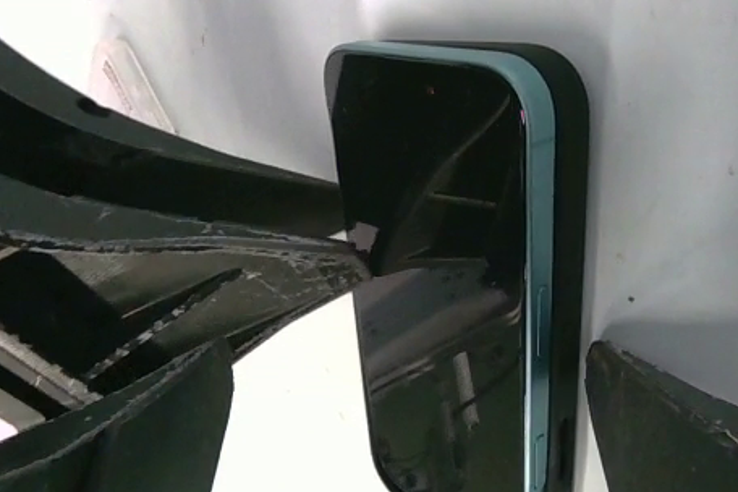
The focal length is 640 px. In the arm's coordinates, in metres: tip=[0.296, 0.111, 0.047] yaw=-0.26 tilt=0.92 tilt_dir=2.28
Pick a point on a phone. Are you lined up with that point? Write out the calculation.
Phone: pixel (460, 138)
Where the gripper would land if it went straight down: (454, 330)
Error right in the picture ≈ 0.004 m
Error up in the picture ≈ 0.049 m
Picture right, in the arm's axes = (cos(yaw), sin(yaw)) = (cos(-0.26), sin(-0.26)) = (0.966, -0.257)
Picture up, in the arm's axes = (-sin(yaw), cos(yaw)) = (0.257, 0.966)
Move = error right * picture right + error up * picture up = 0.004 * (0.966, -0.257) + 0.049 * (0.257, 0.966) = (0.016, 0.046) m
New position = tip + move = (0.296, 0.111) + (0.016, 0.046) = (0.312, 0.157) m
Distance to move = sqrt(0.016^2 + 0.046^2) = 0.049 m
Lined up (within 0.02 m)? 0.049 >= 0.02, so no
